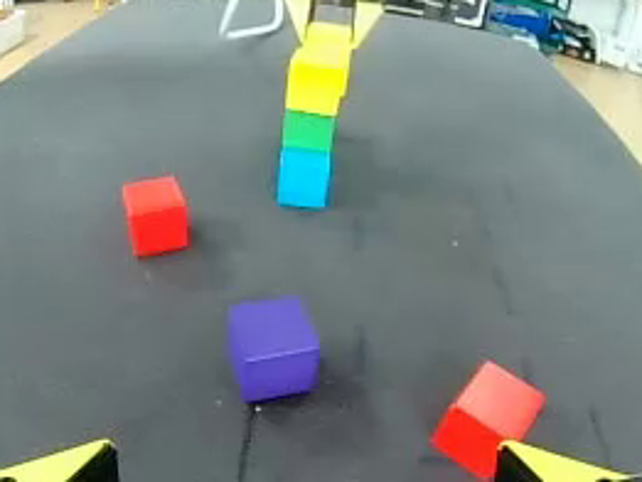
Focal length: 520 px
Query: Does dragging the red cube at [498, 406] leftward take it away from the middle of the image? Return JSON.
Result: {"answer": "no"}
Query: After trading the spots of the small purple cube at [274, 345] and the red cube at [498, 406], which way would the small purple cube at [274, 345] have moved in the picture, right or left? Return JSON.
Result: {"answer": "right"}
